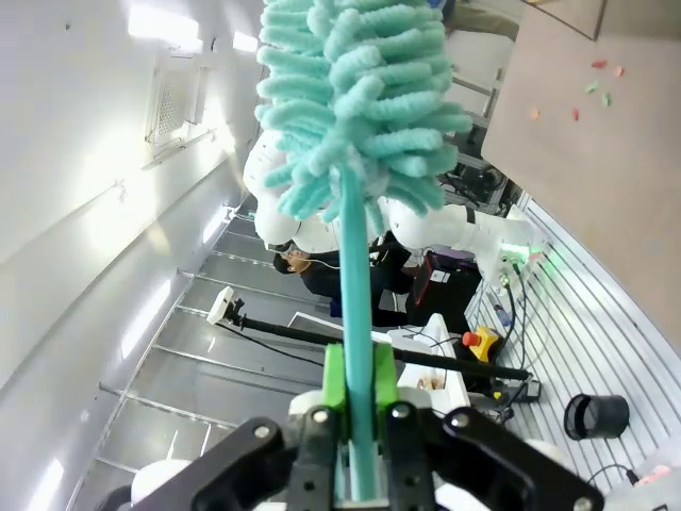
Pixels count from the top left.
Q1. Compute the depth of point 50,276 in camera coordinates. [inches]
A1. 64.2 in

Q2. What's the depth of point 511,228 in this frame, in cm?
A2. 77.1 cm

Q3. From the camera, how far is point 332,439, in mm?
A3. 95 mm

